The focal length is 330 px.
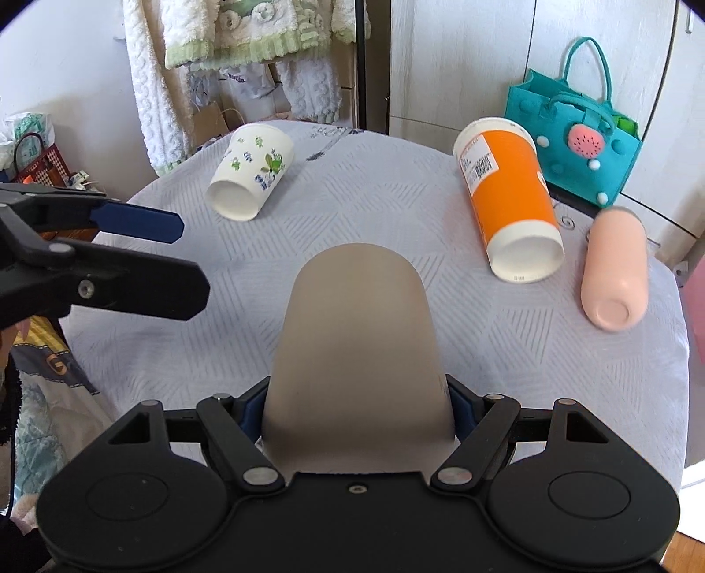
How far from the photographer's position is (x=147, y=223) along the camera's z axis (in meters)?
0.155

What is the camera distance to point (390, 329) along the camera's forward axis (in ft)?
0.362

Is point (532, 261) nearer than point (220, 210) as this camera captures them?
Yes

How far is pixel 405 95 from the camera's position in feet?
2.487

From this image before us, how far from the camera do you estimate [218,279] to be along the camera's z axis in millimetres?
245

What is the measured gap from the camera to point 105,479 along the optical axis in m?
0.044

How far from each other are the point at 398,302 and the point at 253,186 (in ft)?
0.639

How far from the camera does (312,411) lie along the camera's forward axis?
94 mm

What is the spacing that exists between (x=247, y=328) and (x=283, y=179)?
18.0 cm

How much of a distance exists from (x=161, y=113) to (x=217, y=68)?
0.243m

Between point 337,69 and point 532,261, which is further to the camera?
point 337,69

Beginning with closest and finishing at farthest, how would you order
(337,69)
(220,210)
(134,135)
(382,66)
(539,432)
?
(539,432) → (220,210) → (337,69) → (382,66) → (134,135)

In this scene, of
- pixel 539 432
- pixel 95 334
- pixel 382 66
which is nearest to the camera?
pixel 539 432

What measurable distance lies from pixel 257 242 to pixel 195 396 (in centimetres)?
13.9

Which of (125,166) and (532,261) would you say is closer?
(532,261)

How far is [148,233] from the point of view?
157 mm

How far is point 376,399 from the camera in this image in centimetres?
9.3

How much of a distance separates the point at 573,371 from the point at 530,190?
137 millimetres

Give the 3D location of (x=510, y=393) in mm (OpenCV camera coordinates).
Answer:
(98, 55, 188)

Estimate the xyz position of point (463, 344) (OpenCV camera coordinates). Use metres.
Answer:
(0.072, 0.025, 0.209)

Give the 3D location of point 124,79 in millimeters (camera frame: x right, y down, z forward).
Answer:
(-915, -899, 805)

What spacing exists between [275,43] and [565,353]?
0.708 metres

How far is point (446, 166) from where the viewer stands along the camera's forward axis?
333 mm
